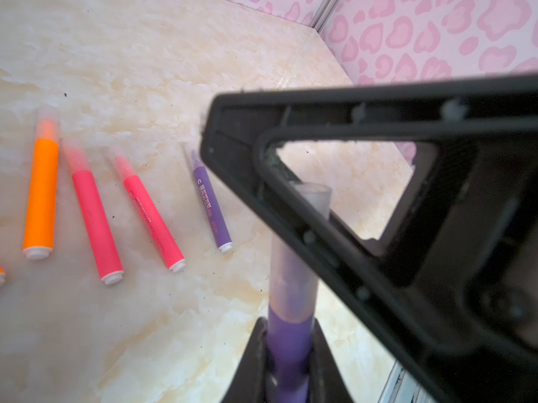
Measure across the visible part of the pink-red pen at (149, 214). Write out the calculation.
Actual span ~ 13.7 cm
Edge pixels: (113, 146), (180, 270)
Span in pixels = sqrt((180 - 113)**2 + (270 - 146)**2) = 141 px
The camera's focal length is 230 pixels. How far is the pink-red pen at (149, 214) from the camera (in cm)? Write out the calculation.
Depth = focal length * actual span / span in pixels = 230 * 13.7 / 141 = 22.3 cm
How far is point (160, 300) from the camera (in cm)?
20.3
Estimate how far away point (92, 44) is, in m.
0.279
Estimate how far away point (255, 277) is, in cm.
26.0
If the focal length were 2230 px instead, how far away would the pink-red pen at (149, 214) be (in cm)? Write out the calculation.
Depth = focal length * actual span / span in pixels = 2230 * 13.7 / 141 = 216.7 cm
